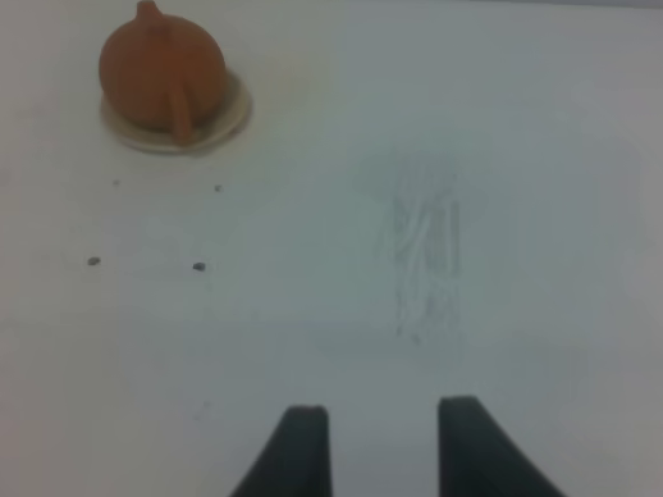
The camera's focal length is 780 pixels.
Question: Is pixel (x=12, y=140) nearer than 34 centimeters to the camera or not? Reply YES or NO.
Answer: NO

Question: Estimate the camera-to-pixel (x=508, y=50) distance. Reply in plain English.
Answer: Maybe 65.9 centimeters.

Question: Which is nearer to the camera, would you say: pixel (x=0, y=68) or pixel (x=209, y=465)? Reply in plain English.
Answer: Pixel (x=209, y=465), by the look of it.

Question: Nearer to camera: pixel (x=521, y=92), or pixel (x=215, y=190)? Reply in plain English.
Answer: Pixel (x=215, y=190), I think.

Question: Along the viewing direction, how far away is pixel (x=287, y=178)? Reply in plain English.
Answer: Depth: 54.5 centimeters.

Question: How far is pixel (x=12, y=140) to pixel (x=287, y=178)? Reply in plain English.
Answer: Approximately 20.1 centimeters.

